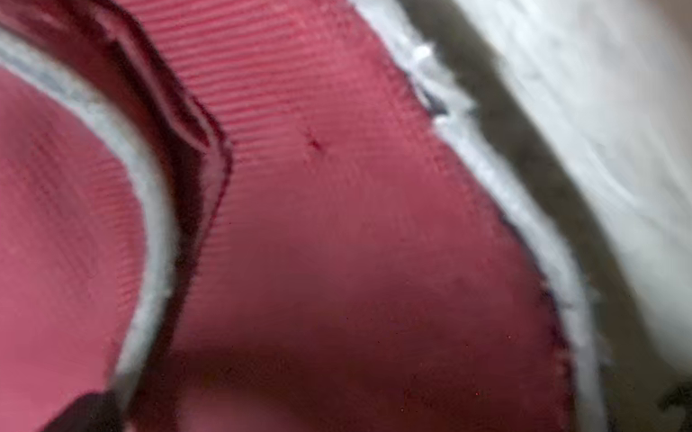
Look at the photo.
Prompt: depth from camera for the point at 42,400
I need it in centimeters.
Response: 10.9 cm

Prompt: Taking 3.5 cm as the threshold, is the point at 483,186 beyond it from the camera?
Response: Yes

Prompt: Depth estimate for the point at 190,397, please. I need it in centimeters.
Response: 9.8 cm

Prompt: Give me the direct distance from the point at 483,186 to the point at 190,397. I need it in centimeters.
Response: 5.3 cm

Prompt: How much distance separates the camera from the point at 125,260? I need it in centimeters.
Response: 9.4 cm

Prompt: distance from camera to the point at 187,334? I need it in centimeters.
Response: 9.7 cm

Prompt: Between the point at 125,260 and the point at 42,400, what's the distance? I need it in centimeters.
Response: 3.0 cm

Prompt: How far does the point at 511,223 lie from the point of view of this shot? I need it in centimeters.
Response: 7.8 cm

